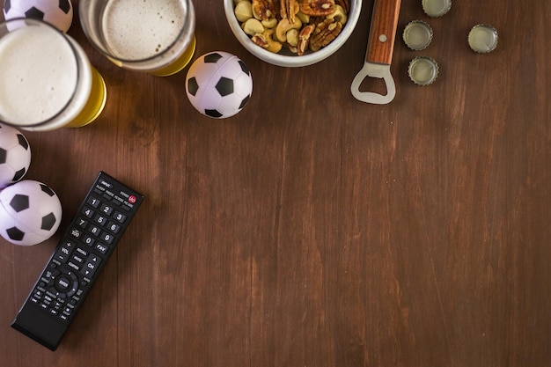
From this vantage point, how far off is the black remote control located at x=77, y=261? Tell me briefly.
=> About 0.81 meters.
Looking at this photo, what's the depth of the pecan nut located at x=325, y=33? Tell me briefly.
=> Roughly 0.79 meters.
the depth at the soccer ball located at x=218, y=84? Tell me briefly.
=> Roughly 0.77 meters.
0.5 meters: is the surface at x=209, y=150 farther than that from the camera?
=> Yep
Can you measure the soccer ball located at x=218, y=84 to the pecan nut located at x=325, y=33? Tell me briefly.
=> About 0.11 meters.
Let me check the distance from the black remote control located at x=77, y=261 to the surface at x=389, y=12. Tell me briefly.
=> I get 0.39 meters.
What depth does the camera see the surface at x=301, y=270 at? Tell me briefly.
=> Its depth is about 0.83 meters.
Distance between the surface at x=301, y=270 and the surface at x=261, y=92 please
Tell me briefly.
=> Estimated: 0.18 meters.
